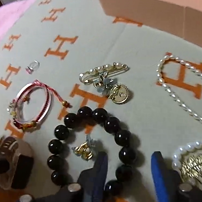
**Which is farther away in this picture, pixel x=167, y=156 or pixel x=107, y=134?
a. pixel x=167, y=156
b. pixel x=107, y=134**
b.

**how far apart pixel x=107, y=134 and pixel x=167, y=156
a. 5.8 cm
b. 8.9 cm
c. 13.8 cm**
a.

**Say which is nearer to the lens: pixel x=126, y=165 or pixel x=201, y=55.
a. pixel x=126, y=165
b. pixel x=201, y=55**
a.

**Report the depth value at pixel x=75, y=21.
a. 55.6 cm
b. 25.4 cm
c. 11.6 cm
d. 5.3 cm**
b.

**Quick check: how far is pixel x=201, y=55 from pixel x=122, y=23?
a. 7.2 cm
b. 11.4 cm**
b.

**Which is nearer in depth, pixel x=122, y=23 or pixel x=152, y=110?
a. pixel x=152, y=110
b. pixel x=122, y=23**
a.

**What's the spatial distance between pixel x=152, y=110 and pixel x=126, y=165?
a. 22.7 cm
b. 8.8 cm
c. 5.5 cm
d. 14.1 cm**
c.

